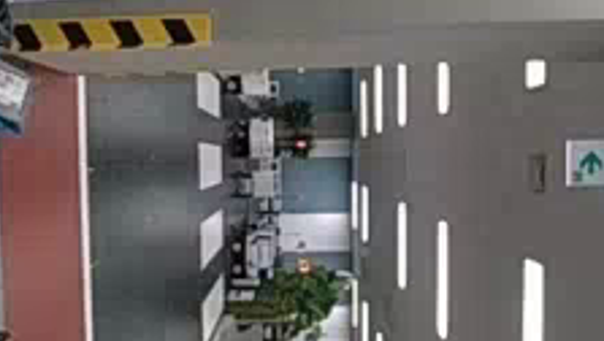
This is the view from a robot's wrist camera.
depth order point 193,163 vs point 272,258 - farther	point 272,258
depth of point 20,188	2.29 metres
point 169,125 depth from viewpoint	5.18 metres
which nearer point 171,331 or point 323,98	point 171,331
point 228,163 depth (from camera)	9.45 metres
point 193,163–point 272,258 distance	4.00 metres
